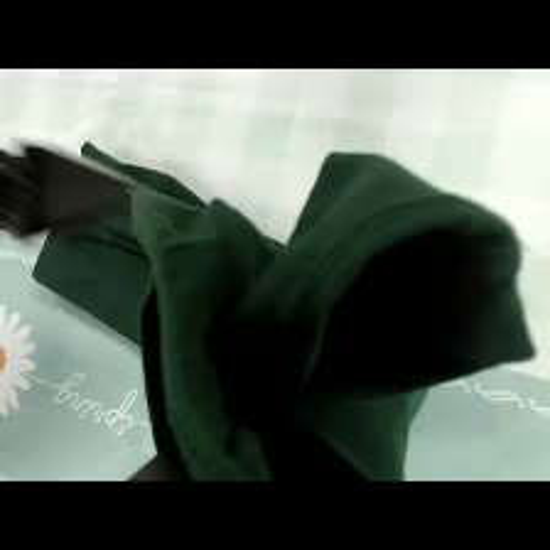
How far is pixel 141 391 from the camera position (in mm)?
522

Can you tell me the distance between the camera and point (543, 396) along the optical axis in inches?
15.02

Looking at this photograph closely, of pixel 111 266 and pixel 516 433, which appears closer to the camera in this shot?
pixel 516 433

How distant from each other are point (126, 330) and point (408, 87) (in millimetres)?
320

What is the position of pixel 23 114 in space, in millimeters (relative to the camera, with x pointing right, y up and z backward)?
(-235, 209, -615)

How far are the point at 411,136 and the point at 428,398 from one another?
200 mm

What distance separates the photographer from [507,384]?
392 millimetres

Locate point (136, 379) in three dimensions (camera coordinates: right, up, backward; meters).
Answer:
(-0.096, -0.069, -0.525)

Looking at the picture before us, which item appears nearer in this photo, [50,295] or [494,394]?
[494,394]

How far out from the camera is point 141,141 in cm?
54.3

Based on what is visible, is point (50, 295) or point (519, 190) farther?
point (50, 295)

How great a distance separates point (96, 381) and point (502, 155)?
1.307ft

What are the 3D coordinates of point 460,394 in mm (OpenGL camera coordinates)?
(159, -64, -405)

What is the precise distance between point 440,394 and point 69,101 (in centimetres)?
46.0

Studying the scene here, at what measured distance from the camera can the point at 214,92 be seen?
511mm

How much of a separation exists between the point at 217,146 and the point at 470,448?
0.324 meters

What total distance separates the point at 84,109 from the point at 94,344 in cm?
24.2

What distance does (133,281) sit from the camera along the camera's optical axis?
0.528 metres

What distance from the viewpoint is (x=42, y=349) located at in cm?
57.8

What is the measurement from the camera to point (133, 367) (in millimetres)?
528

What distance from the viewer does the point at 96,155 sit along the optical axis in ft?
1.815
